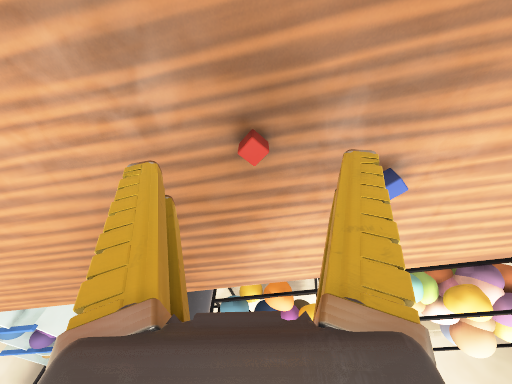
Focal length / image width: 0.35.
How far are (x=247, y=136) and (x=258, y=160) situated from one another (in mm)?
25

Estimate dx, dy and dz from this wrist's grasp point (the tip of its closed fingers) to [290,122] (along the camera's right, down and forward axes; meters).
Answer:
(0.036, -0.057, 0.039)

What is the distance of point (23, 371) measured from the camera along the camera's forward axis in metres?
2.029

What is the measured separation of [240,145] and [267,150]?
0.088 feet

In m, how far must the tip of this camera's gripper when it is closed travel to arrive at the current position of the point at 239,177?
0.079

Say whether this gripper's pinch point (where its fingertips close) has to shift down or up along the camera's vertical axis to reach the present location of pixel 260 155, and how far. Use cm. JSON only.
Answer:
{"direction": "up", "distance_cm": 2.5}

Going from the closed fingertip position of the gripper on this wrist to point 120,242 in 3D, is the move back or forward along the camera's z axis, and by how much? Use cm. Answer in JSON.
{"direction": "back", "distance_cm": 6.9}

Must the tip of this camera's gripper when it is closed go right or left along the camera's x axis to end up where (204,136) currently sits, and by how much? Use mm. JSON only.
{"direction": "left", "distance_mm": 47}

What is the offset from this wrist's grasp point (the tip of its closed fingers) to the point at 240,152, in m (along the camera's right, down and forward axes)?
(-0.011, -0.028, 0.034)

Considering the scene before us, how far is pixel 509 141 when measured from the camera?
19.7 centimetres

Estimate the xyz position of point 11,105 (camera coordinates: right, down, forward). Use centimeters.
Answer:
(-21.9, -7.7, 17.7)

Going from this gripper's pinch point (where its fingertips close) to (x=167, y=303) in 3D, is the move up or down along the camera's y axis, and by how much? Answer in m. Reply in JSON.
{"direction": "down", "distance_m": 0.047}

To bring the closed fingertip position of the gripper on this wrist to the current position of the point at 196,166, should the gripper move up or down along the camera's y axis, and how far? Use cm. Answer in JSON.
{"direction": "up", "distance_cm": 1.9}

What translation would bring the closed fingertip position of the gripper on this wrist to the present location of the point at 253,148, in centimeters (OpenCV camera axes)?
(0.1, -3.1, 3.2)

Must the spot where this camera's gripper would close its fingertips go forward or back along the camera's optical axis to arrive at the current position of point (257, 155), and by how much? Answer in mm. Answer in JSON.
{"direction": "forward", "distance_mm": 36}

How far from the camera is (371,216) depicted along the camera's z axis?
0.081 metres

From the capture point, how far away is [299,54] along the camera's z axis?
0.504ft

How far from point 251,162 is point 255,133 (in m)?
0.027

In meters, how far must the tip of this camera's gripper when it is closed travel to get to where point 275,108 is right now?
0.077

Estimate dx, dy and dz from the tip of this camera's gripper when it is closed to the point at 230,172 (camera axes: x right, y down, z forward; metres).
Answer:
(-0.025, -0.013, 0.073)
